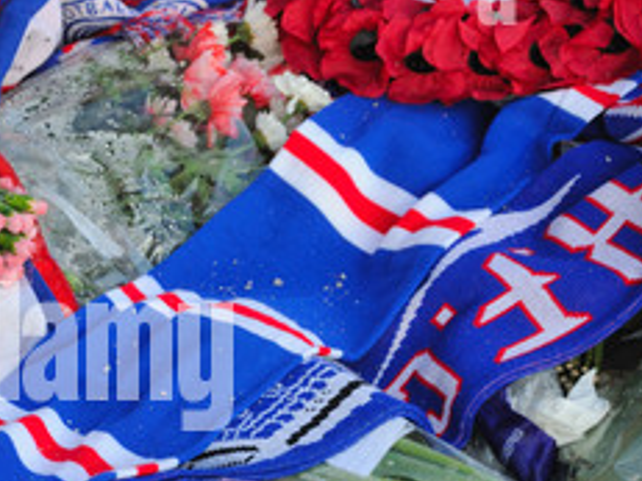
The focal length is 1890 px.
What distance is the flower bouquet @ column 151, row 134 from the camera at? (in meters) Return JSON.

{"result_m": 1.69}

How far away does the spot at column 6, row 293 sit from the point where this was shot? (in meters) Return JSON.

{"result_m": 1.54}

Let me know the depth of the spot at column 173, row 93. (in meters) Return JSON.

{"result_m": 1.71}

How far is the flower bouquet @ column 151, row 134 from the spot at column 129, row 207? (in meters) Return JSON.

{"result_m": 0.08}

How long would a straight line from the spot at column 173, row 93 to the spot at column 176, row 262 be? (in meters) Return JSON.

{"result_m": 0.17}

